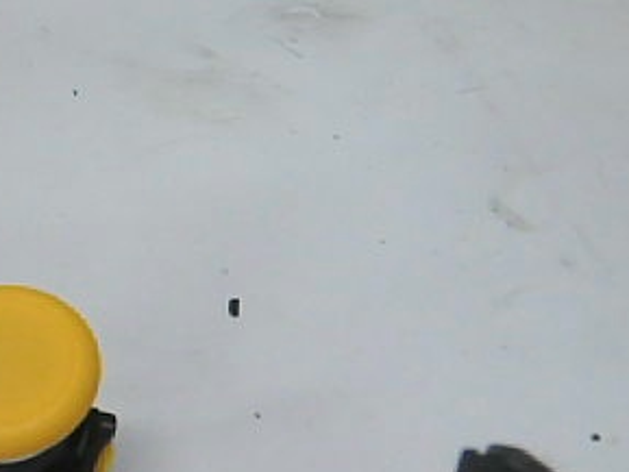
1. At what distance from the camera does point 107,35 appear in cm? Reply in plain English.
The distance from the camera to point 107,35 is 36.7cm.
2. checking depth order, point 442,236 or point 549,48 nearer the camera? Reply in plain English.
Looking at point 442,236 and point 549,48, the camera sits closer to point 442,236.
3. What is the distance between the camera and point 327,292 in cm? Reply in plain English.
In this image, the depth of point 327,292 is roughly 31.5cm.
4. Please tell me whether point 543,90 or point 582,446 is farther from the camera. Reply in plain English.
Out of point 543,90 and point 582,446, the one further from the camera is point 543,90.
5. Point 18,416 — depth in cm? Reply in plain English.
The estimated depth of point 18,416 from the camera is 19.6cm.
